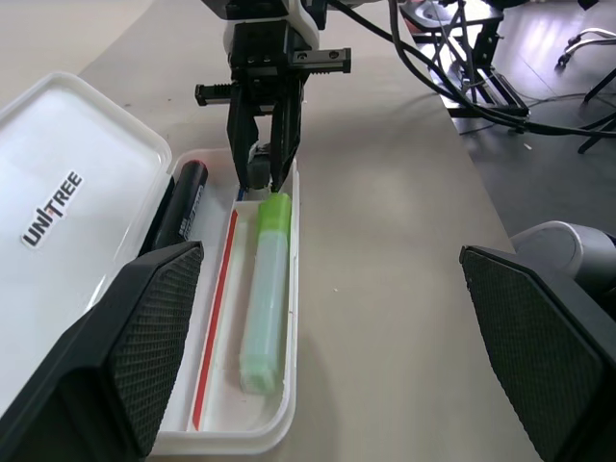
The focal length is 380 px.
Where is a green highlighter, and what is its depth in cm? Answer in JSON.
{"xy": [260, 355], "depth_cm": 15.9}
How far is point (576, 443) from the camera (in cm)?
6.2
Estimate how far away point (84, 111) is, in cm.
24.1
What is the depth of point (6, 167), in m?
0.189
